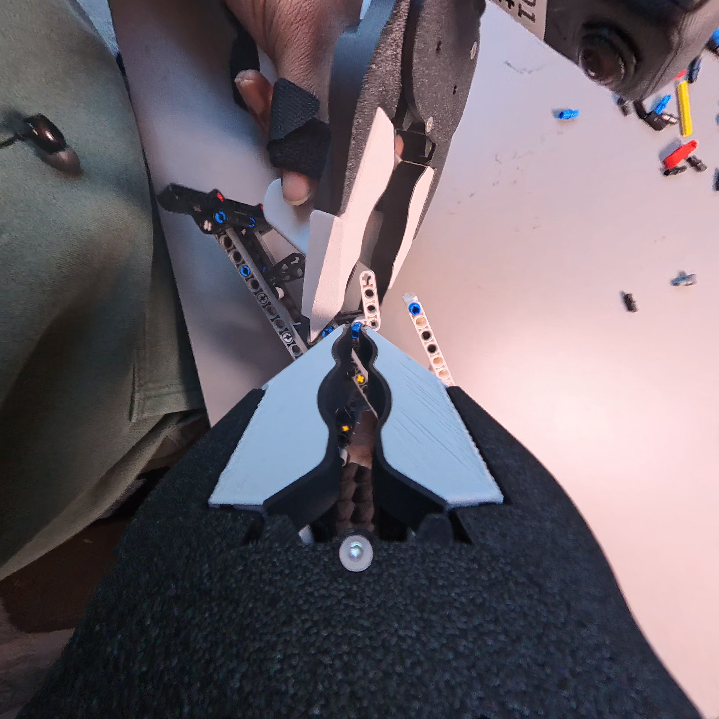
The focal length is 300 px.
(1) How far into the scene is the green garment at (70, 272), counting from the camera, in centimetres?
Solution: About 13.9 cm.
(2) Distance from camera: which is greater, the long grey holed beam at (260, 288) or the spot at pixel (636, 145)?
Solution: The spot at pixel (636, 145).
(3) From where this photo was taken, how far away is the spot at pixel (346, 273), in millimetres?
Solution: About 143 mm.
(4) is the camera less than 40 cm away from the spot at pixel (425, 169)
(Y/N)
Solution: Y.
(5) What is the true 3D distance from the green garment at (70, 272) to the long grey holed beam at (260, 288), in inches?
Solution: About 3.3 in.
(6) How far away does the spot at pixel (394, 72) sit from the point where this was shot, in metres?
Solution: About 0.108 m.
